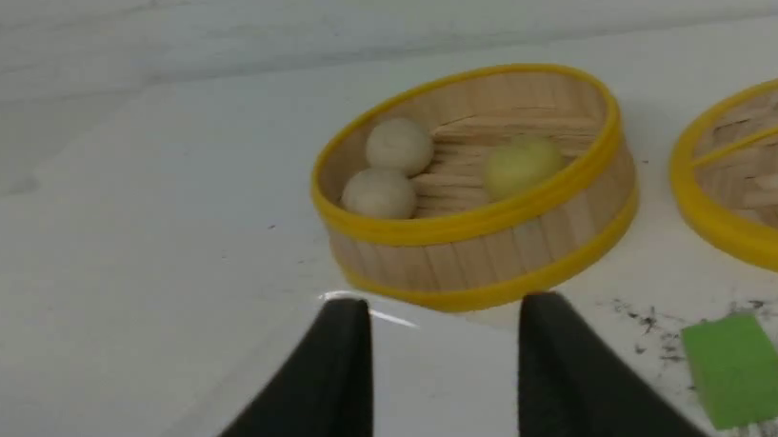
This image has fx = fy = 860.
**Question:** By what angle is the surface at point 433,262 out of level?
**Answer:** About 89°.

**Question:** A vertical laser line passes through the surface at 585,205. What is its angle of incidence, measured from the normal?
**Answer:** About 89°.

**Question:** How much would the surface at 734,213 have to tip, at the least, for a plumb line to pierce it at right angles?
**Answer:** About 12°.

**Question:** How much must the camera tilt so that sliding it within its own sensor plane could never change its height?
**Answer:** About 60°.

